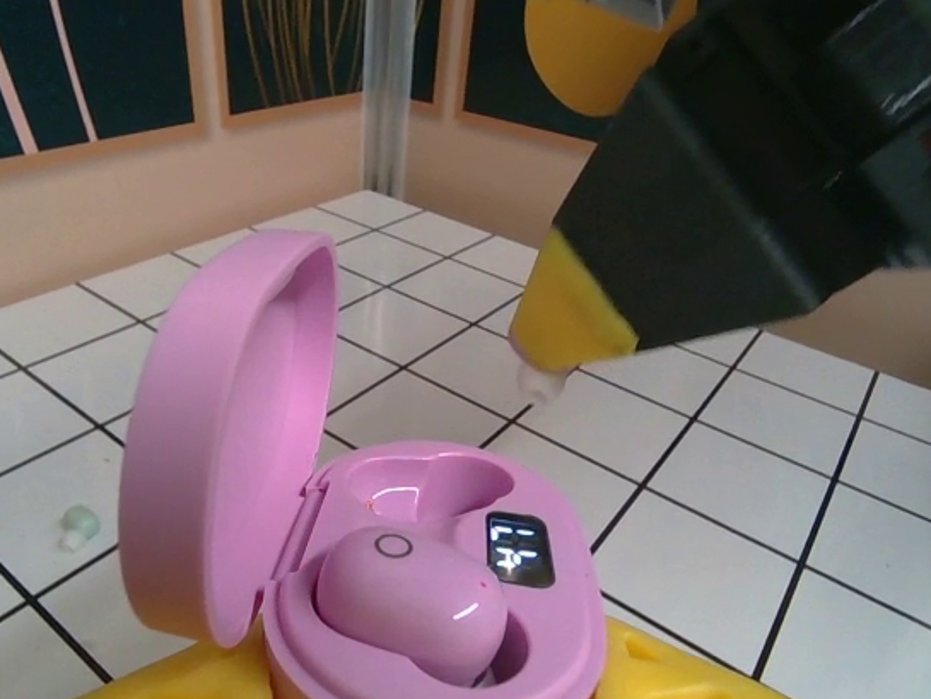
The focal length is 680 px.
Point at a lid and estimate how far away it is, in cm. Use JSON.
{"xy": [204, 383], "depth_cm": 5.5}
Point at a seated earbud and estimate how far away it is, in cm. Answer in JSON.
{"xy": [405, 593], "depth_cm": 7.0}
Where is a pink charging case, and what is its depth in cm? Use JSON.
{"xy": [231, 522], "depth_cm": 8.2}
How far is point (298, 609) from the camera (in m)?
0.073
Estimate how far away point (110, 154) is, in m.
0.596
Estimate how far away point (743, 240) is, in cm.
13.3
